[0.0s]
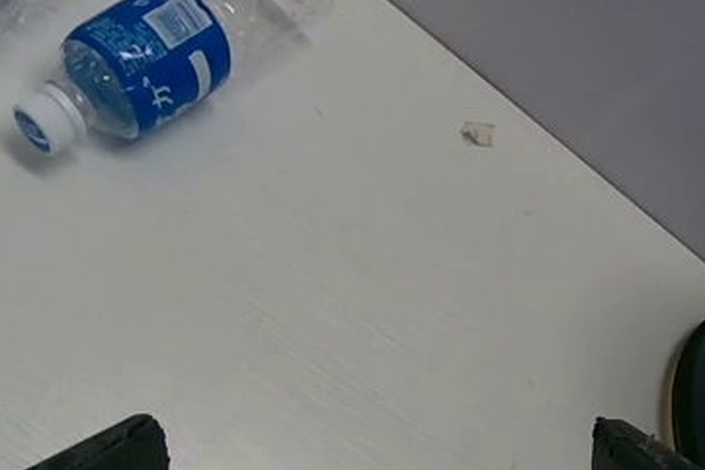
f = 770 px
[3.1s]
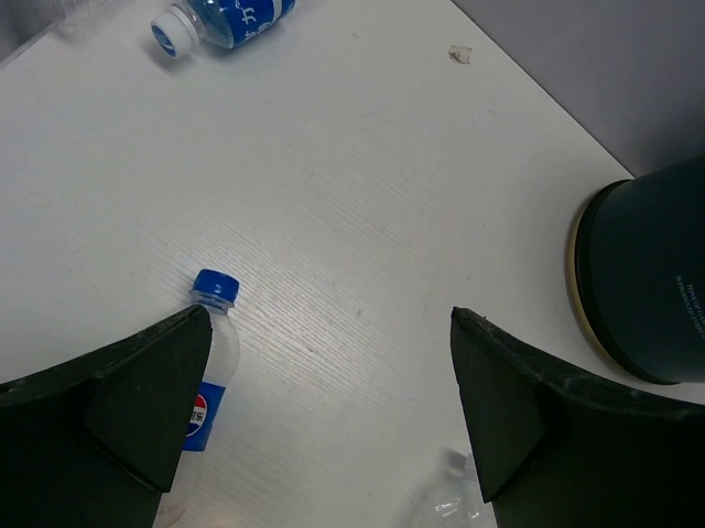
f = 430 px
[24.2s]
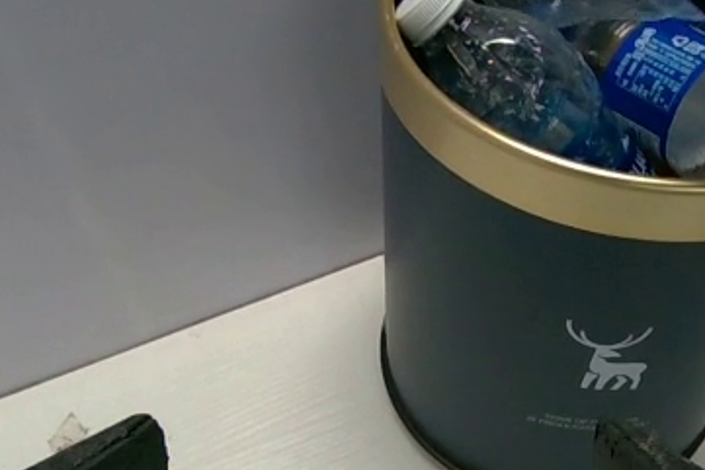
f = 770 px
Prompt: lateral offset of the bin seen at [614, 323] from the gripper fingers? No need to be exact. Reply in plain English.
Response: I'd say 9 cm right.

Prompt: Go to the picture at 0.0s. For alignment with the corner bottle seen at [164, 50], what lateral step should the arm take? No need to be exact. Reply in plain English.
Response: It's 12 cm left.

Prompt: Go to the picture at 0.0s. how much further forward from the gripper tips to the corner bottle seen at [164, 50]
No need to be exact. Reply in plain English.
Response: Around 29 cm forward.

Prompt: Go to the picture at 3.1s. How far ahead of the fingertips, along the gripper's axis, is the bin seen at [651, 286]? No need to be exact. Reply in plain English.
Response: I'd say 15 cm.

